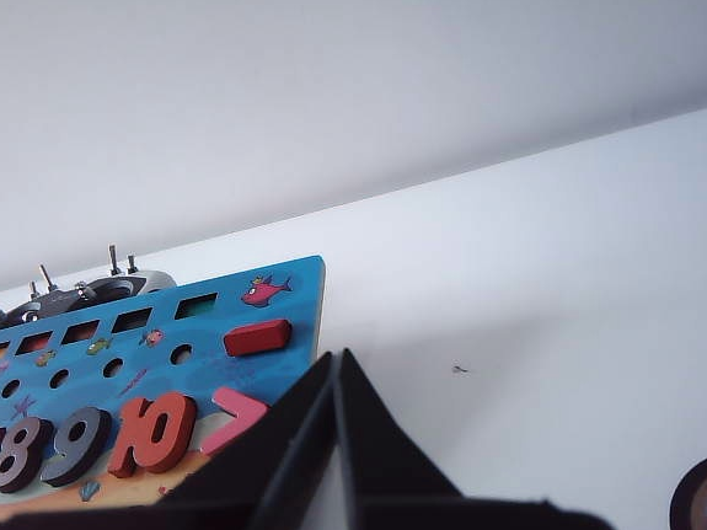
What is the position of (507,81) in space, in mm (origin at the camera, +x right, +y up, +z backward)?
(141, 168, -512)

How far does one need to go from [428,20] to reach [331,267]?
237mm

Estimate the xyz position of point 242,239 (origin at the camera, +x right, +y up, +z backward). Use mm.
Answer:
(-118, 28, -601)

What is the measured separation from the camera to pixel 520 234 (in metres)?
0.400

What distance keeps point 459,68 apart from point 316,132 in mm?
154

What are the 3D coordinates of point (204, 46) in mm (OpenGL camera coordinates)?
(-144, 212, -549)

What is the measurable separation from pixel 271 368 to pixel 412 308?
4.81 inches

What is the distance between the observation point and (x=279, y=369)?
0.893 ft

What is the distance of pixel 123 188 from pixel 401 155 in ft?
1.074

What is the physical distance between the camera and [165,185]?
2.115 ft

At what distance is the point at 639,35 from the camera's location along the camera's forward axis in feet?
1.546

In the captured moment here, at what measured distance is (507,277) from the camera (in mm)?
358

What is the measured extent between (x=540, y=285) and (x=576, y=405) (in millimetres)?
101

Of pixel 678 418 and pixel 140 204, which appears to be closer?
pixel 678 418

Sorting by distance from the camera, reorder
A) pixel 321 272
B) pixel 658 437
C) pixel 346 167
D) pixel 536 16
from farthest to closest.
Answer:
pixel 346 167 → pixel 536 16 → pixel 321 272 → pixel 658 437

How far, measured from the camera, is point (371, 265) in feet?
1.444

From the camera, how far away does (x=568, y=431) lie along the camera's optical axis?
9.51 inches

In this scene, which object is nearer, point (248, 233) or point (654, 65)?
point (654, 65)

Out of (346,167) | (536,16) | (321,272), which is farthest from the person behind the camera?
(346,167)

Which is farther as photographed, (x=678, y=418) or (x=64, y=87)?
(x=64, y=87)

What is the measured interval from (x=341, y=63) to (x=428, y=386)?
352mm

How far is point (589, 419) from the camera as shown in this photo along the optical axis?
0.243 m

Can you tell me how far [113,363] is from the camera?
32.7 cm
